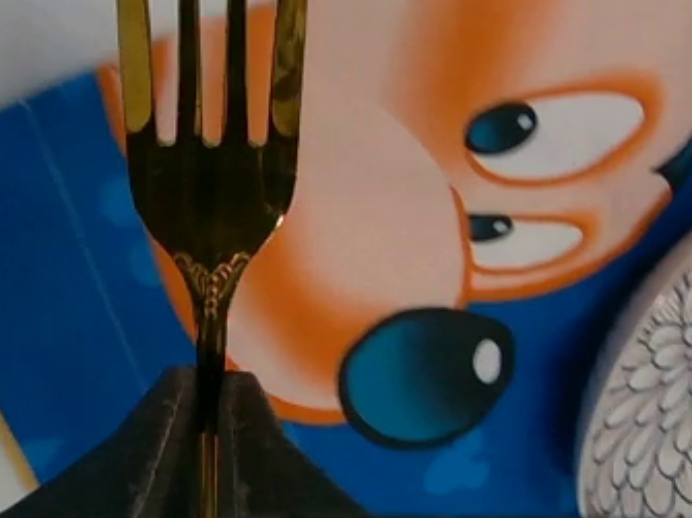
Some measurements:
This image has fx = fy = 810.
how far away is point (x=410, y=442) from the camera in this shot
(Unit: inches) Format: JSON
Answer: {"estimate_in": 13.0}
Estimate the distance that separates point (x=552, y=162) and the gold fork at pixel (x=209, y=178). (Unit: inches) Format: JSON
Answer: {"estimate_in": 7.9}
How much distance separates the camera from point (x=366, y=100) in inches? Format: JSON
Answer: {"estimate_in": 10.0}
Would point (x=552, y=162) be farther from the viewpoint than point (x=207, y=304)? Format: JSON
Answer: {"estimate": true}
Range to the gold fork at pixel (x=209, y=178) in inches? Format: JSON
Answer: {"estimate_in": 5.0}
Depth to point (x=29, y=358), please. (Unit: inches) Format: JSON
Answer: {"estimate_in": 9.0}
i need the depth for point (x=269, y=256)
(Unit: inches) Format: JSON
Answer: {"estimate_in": 10.1}
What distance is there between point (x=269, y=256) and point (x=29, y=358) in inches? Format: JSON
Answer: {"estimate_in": 3.2}
